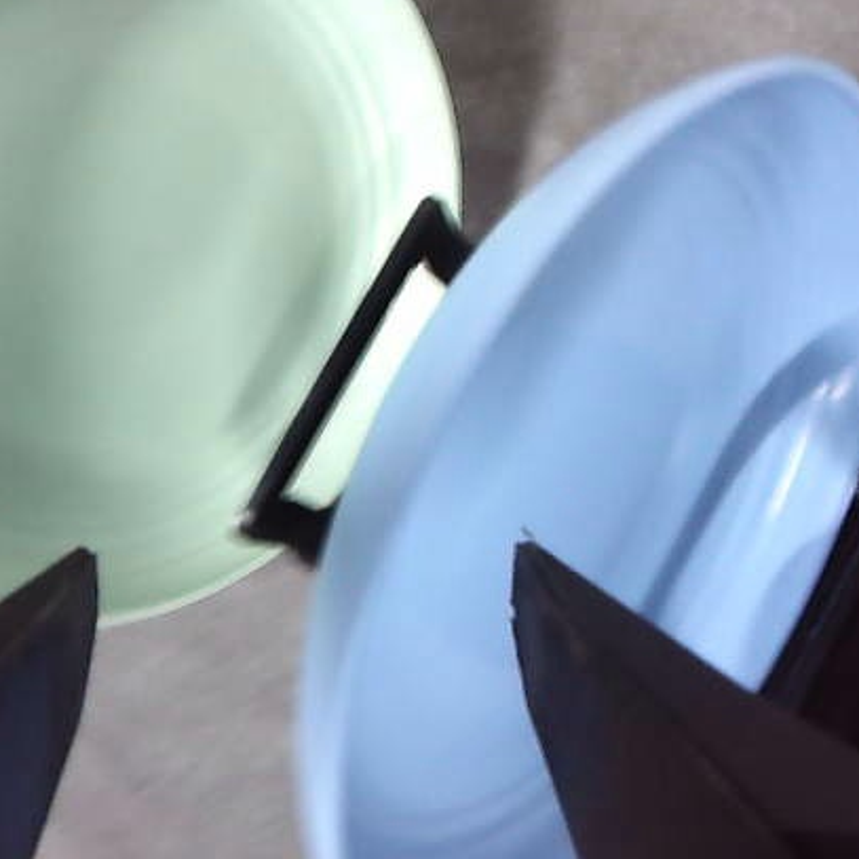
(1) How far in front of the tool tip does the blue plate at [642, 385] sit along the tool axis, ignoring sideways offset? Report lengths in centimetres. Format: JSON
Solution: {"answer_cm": 10.4}
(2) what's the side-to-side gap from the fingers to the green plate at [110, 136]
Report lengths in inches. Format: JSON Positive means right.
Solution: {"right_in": -2.0}
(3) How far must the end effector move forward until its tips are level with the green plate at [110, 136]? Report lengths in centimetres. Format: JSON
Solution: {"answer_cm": 15.0}
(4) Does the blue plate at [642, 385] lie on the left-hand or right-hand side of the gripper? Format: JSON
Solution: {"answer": "right"}
